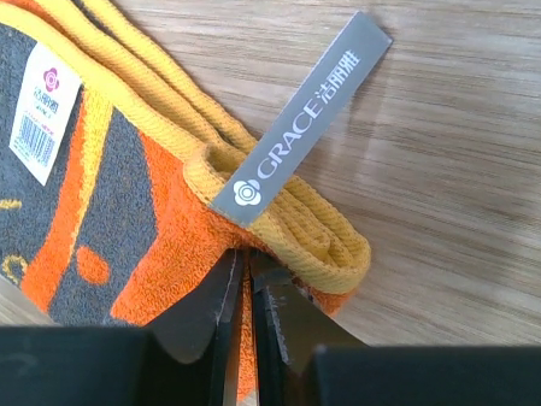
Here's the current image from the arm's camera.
Q: Which is nearer in depth, the spot at (328, 9) or the spot at (66, 229)?
A: The spot at (328, 9).
Q: What's the camera depth reading for the spot at (430, 103) (mm)?
A: ~118 mm.
Q: Tell me the distance between the spot at (381, 23) and the spot at (66, 229). I need it in mm.
A: ~151 mm.
Q: Check whether the distance from the camera to the spot at (381, 23) is below 57 mm.
A: No.
Q: I want to know how far the spot at (137, 127) is from the camera. I need it in mm.
A: ~157 mm.
Q: If you stretched a string from the spot at (128, 82) straight to the spot at (328, 9), how long would it be (mm)?
A: ~75 mm.
Q: Which is farther from the spot the photo was taken from, the spot at (128, 82) or the spot at (356, 181)?
A: The spot at (128, 82).
Q: How far does the spot at (137, 127) sit from the spot at (430, 103) (mm)?
A: ~93 mm.
